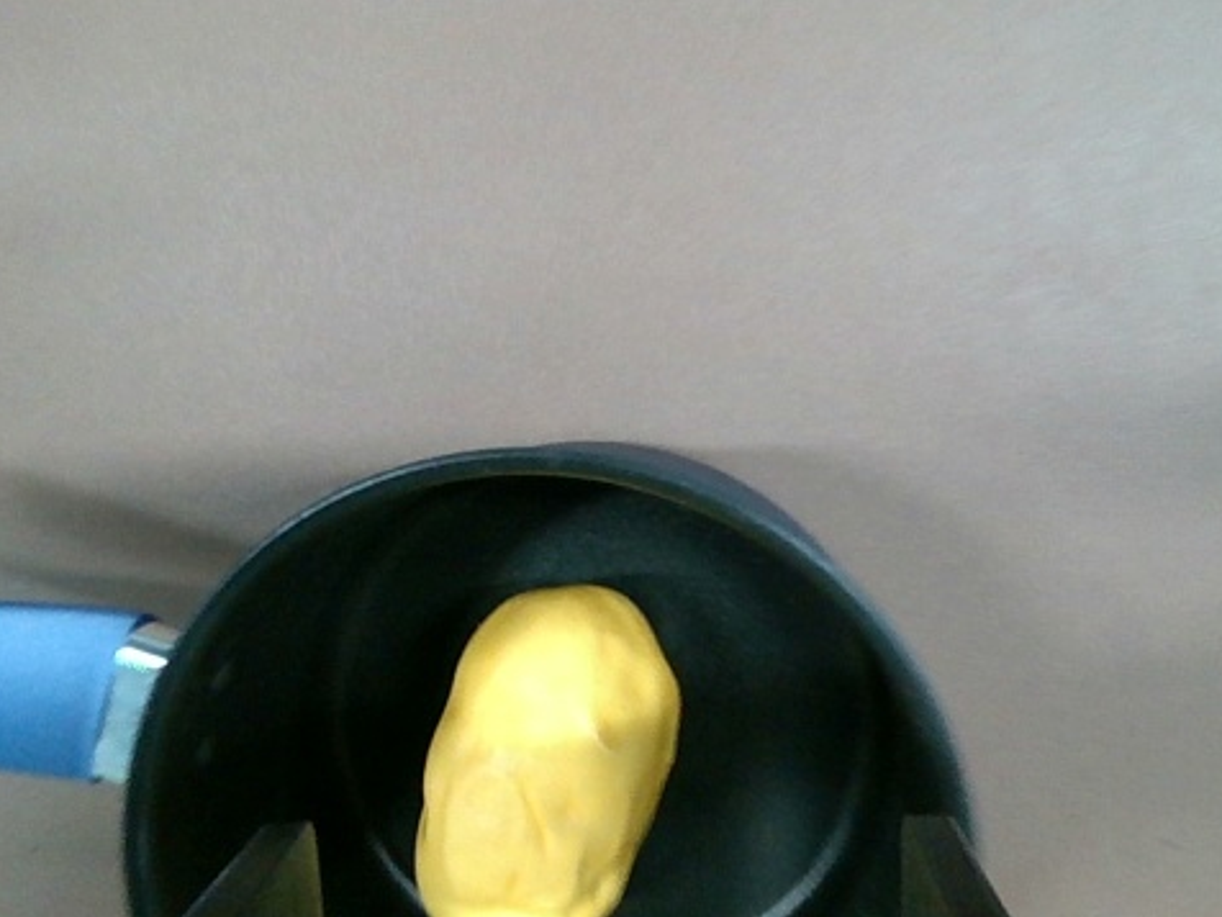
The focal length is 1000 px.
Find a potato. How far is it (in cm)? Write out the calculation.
Position in the image: (553, 746)
Opposite edges: (436, 738), (652, 811)
Size in the image = sqrt((652 - 436)**2 + (811 - 738)**2) = 228 px
True size ~ 5.3 cm
Depth = focal length * true size / size in the image = 1000 * 5.3 / 228 = 23.2 cm
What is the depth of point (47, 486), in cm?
28.1
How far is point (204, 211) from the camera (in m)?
0.27
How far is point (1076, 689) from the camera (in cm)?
26.6
